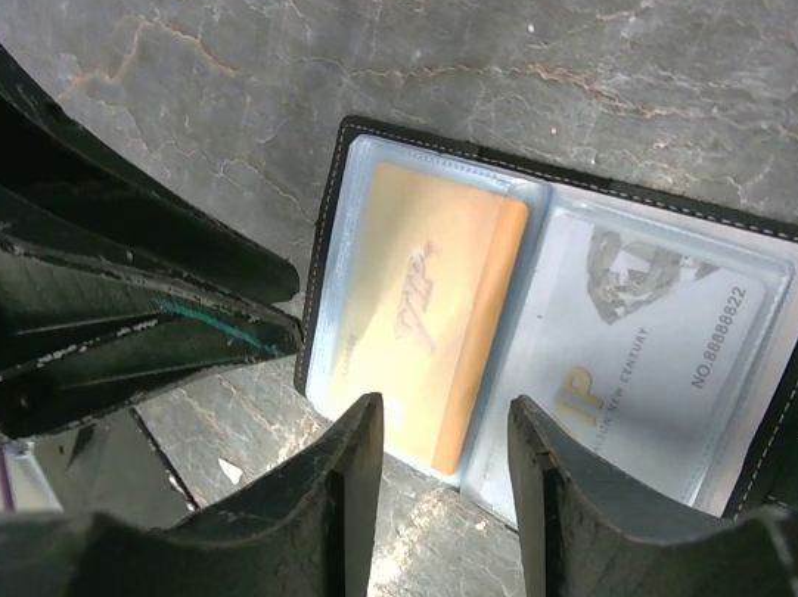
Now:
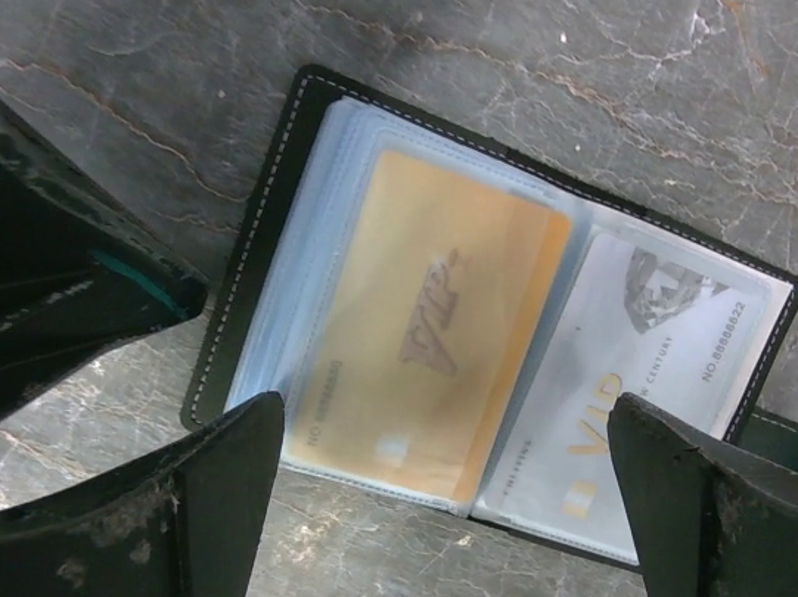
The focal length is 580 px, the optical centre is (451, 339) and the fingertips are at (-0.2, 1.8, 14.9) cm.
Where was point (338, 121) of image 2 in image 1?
[355, 154]
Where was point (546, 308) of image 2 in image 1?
[509, 295]
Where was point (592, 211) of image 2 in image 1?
[552, 194]
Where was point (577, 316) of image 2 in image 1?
[538, 303]
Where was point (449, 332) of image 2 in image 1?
[427, 315]
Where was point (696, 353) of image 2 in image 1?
[681, 350]
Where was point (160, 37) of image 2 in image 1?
[282, 124]
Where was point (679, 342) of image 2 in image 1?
[657, 335]
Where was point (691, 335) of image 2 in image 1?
[672, 328]
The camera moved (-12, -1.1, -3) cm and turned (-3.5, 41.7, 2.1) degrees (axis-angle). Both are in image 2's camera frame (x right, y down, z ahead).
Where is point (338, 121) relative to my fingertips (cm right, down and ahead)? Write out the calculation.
In image 1: (355, 154)
Lens distortion: small
Without the rotation = (355, 154) rotated by (3.5, -41.7, -2.1) degrees = (-299, 6)
Disparity in x = -299 - 338 = -637 px
Pixels from centre = -299 - 451 = -750 px
Depth = (focal length * move right - pixels from centre * move ahead) / disparity = (580 * (-12) - (-750) * (-3)) / (-637) = (-6960 - 2250) / (-637) = -9210 / (-637) = 14.5 cm
Right of the camera = (x - centre x) * depth / focal length = (338 - 451) * 14.5 / 580 = -2.8 cm
Down from the camera = (y - centre y) * depth / focal length = (121 - 339) * 14.5 / 580 = -5.5 cm
From the fingertips = (right, down, depth) - fingertips = (-2.8, -5.5, 14.5) - (-0.2, 1.8, 14.9) = (-2.6, -7.3, -0.4) cm
Between the fingers? no
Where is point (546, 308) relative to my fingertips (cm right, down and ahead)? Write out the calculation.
In image 1: (509, 295)
Lens distortion: small
Without the rotation = (509, 295) rotated by (3.5, -41.7, -2.1) degrees = (25, 250)
Disparity in x = 25 - 546 = -521 px
Pixels from centre = 25 - 451 = -426 px
Depth = (focal length * move right - pixels from centre * move ahead) / disparity = (580 * (-12) - (-426) * (-3)) / (-521) = (-6960 - 1278) / (-521) = -8238 / (-521) = 15.8 cm
Right of the camera = (x - centre x) * depth / focal length = (546 - 451) * 15.8 / 580 = 2.6 cm
Down from the camera = (y - centre y) * depth / focal length = (308 - 339) * 15.8 / 580 = -0.8 cm
From the fingertips = (right, down, depth) - fingertips = (2.6, -0.8, 15.8) - (-0.2, 1.8, 14.9) = (2.8, -2.6, 0.9) cm
Between the fingers? no
